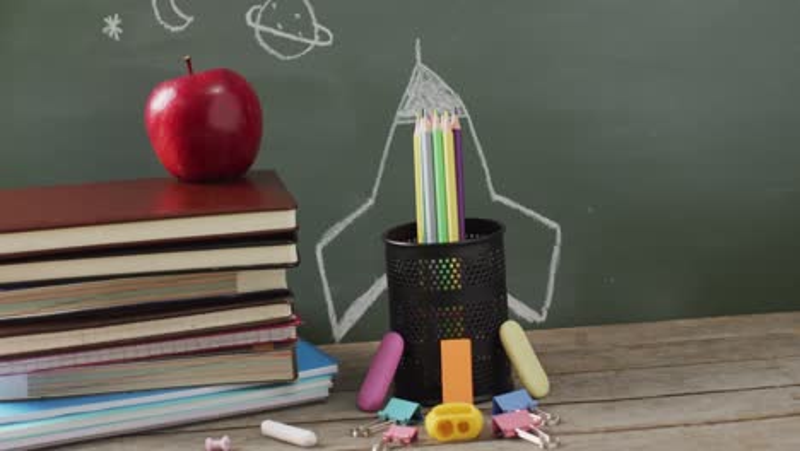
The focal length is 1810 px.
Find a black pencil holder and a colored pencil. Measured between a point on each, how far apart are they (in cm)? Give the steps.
Black pencil holder: at (448, 308), depth ≈ 111.6 cm
Colored pencil: at (440, 180), depth ≈ 110.4 cm
Offset in the image plane ≈ 7.9 cm
Depth offset = 111.6 - 110.4 = 1.2 cm
Straight-line distance = sqrt(offset in the image plane^2 + depth offset^2) = sqrt(7.9^2 + 1.2^2) = 8.0 cm
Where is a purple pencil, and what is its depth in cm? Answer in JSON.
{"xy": [458, 175], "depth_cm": 110.8}
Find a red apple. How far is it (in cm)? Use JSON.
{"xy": [205, 125], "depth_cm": 114.5}
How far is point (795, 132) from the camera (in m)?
1.289
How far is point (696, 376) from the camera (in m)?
1.147
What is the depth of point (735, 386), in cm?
112.4
